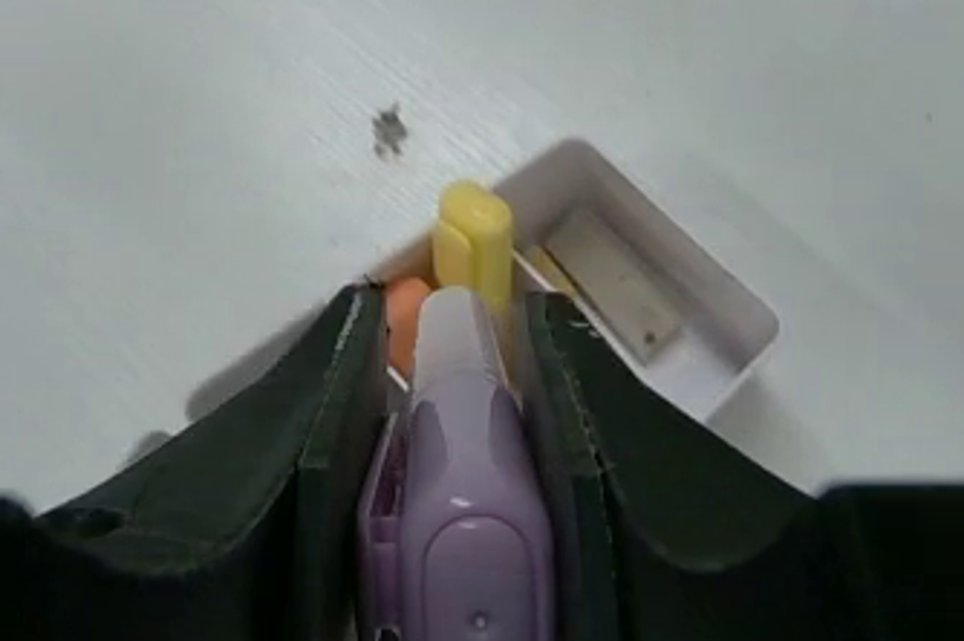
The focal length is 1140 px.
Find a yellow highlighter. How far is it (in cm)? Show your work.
Position in the image: (471, 243)
Endpoints: (434, 248), (512, 248)
Size in pixels = 512 − 434 = 78 px
Actual size ≈ 2.2 cm
Depth = focal length × actual size / size in pixels = 1140 × 2.2 / 78 = 32.2 cm
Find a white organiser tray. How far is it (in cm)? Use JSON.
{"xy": [728, 324], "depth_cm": 36.4}
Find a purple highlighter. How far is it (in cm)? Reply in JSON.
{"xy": [451, 506], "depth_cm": 9.9}
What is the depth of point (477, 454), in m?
0.106
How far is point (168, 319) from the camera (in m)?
0.442
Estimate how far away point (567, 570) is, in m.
0.093
